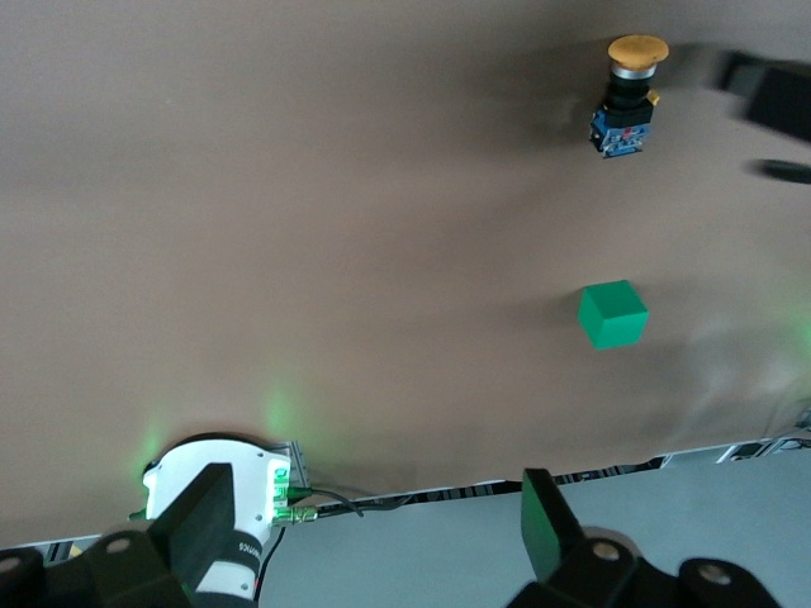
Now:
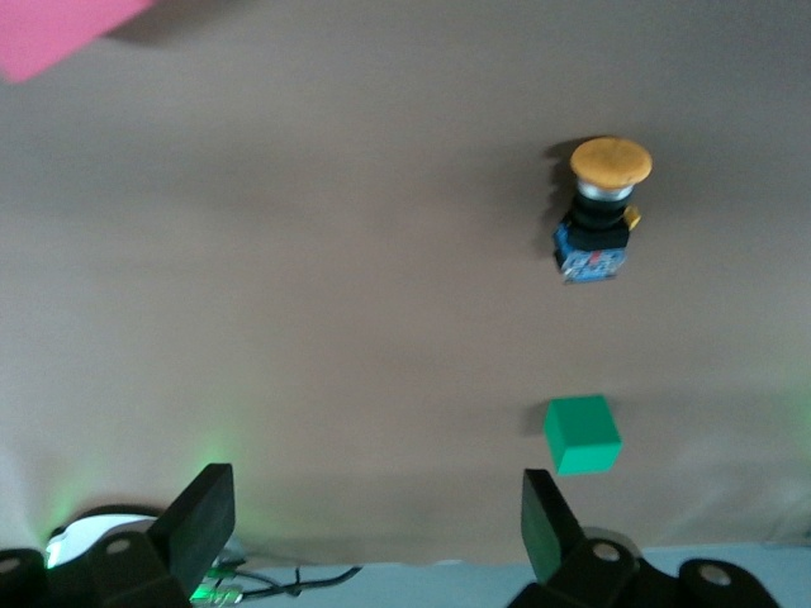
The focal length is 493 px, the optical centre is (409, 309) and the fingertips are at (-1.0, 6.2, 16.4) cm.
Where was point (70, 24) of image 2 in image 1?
out of view
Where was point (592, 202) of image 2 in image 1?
[625, 81]
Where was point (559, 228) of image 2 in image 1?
[598, 112]
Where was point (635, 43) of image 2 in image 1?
out of view
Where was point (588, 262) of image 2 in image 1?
[621, 138]
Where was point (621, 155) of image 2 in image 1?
[646, 43]
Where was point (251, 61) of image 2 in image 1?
out of view
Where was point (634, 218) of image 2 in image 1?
[654, 98]
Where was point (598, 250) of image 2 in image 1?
[629, 126]
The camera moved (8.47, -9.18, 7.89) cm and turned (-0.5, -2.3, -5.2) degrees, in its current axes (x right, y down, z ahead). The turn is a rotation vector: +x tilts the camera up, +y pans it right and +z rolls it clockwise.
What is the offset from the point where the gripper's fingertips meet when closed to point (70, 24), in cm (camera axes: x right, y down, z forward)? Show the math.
In image 1: out of view, so can't triangulate
Estimated depth ≈ 15.6 cm
Right of the camera = (x − centre x) × depth / focal length = (70 − 409) × 15.6 / 493 = -10.7 cm
Down from the camera = (y − centre y) × depth / focal length = (24 − 309) × 15.6 / 493 = -9.0 cm
From the fingertips = (right, down, depth) − fingertips = (-10.7, -9.0, 15.6) − (-1.0, 6.2, 16.4) = (-9.7, -15.2, -0.8) cm
Between the fingers? no
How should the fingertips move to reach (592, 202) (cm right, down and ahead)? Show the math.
In image 1: (625, 81)
Lens distortion: small
Without the rotation = (625, 81) rotated by (0.5, 2.3, 5.2) degrees = (671, 93)
Shift in y = 93 − 202 = -109 px
Pixels from centre = 93 − 309 = -216 px
Depth = (focal length × move down − pixels from centre × move ahead) / shift = (493 × (-9.18) − (-216) × 7.89) / (-109) = (-4525.74 − (-1704.24)) / (-109) = -2821.5 / (-109) = 25.9 cm
Right of the camera = (x − centre x) × depth / focal length = (592 − 409) × 25.9 / 493 = 9.6 cm
Down from the camera = (y − centre y) × depth / focal length = (202 − 309) × 25.9 / 493 = -5.6 cm
From the fingertips = (right, down, depth) − fingertips = (9.6, -5.6, 25.9) − (-1.0, 6.2, 16.4) = (10.6, -11.8, 9.5) cm
Between the fingers? no
